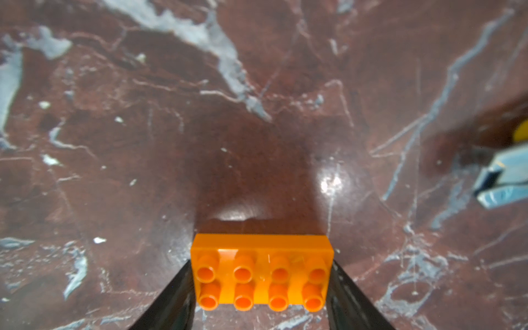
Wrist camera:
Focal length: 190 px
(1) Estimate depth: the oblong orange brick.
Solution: 8.6 cm.
